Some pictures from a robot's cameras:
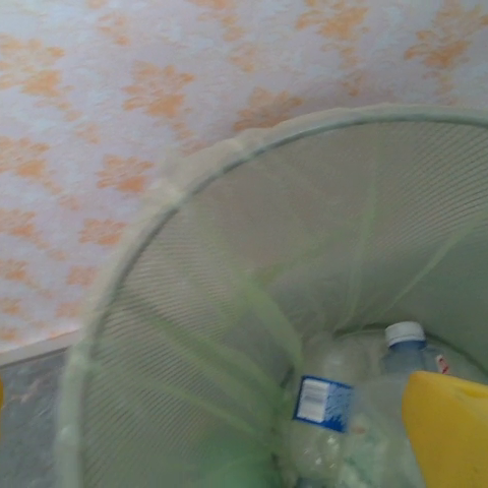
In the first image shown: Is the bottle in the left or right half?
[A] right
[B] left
A
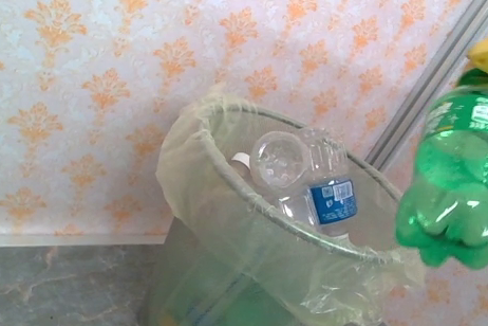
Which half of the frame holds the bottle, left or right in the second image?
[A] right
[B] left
A
